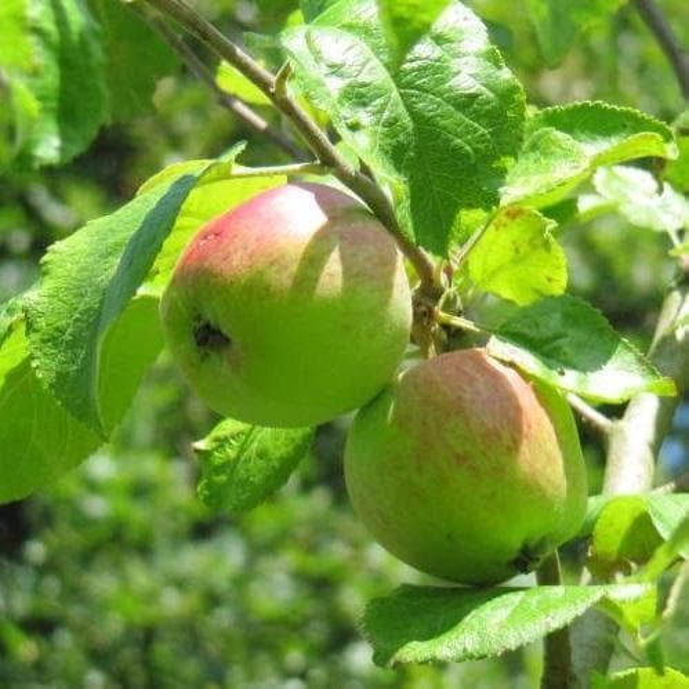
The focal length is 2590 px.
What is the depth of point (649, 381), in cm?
66.7
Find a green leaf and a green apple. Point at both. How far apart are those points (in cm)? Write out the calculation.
Green leaf: pixel (474, 619), depth ≈ 63.9 cm
Green apple: pixel (290, 308), depth ≈ 63.2 cm
Difference across the image ≈ 8.9 cm
Depth difference = 63.9 − 63.2 = 0.7 cm
Total distance = √(difference across the image² + depth difference²) = √(8.9² + 0.7²) = 8.9 cm
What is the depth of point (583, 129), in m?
0.706
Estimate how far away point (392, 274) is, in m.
0.649
